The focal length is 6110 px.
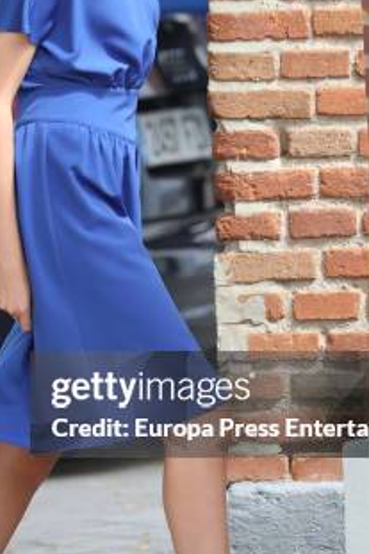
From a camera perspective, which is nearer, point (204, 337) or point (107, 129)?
point (107, 129)

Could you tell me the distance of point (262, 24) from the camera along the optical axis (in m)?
11.6

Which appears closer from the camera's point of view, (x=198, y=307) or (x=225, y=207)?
(x=225, y=207)

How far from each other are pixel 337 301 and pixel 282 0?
585 millimetres

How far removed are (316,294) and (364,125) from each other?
34cm

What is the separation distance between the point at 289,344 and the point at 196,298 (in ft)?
21.1

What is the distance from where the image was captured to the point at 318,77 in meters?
11.7

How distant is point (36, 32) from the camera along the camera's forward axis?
1094cm

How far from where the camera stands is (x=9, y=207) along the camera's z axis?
1097 centimetres

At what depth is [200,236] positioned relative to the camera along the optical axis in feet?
59.2

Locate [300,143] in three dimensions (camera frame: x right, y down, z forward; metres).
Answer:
(0.22, -0.26, 11.67)

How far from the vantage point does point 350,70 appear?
38.2ft

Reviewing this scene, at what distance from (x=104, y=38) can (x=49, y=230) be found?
1.21ft

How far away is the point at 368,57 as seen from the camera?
1094cm

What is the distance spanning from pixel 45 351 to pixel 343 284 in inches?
35.5

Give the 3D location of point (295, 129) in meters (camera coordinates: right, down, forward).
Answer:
(0.21, -0.28, 11.67)

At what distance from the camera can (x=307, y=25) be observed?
11.6 m

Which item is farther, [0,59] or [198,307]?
[198,307]

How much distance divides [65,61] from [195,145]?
7.09 metres

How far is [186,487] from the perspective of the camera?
11.1 m

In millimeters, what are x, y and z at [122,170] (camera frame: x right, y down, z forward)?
(-113, -194, 11084)
